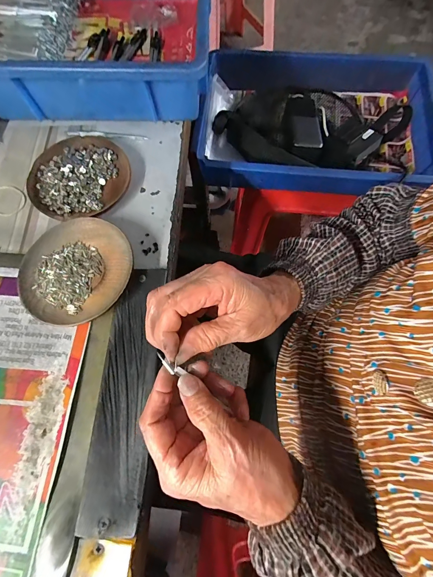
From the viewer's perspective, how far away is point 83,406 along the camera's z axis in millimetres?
257

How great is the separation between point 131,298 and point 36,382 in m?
0.116

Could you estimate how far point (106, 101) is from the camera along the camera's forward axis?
34.8 centimetres

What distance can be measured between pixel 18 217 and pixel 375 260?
0.412 m

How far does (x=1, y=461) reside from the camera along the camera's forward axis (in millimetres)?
250

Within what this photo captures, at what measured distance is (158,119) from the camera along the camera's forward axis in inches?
14.45

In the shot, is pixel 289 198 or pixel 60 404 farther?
pixel 289 198

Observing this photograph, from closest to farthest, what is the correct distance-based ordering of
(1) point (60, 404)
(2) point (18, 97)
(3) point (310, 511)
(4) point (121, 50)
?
(3) point (310, 511), (1) point (60, 404), (2) point (18, 97), (4) point (121, 50)

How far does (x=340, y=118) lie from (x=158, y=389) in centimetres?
65.0

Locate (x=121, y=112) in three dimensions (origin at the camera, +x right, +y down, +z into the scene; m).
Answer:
(-0.122, -0.228, 0.365)

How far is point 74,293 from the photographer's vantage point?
0.927 feet

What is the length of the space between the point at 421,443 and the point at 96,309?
0.941 feet

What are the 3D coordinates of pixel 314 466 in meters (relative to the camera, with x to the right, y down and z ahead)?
(0.110, 0.200, 0.307)

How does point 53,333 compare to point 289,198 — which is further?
point 289,198

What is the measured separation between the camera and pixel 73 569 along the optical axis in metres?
0.220

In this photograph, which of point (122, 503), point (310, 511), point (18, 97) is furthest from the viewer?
point (18, 97)

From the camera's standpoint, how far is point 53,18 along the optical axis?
0.394 m

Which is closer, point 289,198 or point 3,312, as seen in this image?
point 3,312

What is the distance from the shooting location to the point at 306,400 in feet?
1.034

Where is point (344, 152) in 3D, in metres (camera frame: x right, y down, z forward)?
(0.236, -0.248, 0.502)

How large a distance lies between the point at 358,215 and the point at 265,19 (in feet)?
5.011

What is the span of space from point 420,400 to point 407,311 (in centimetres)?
6.4

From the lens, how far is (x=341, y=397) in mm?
268
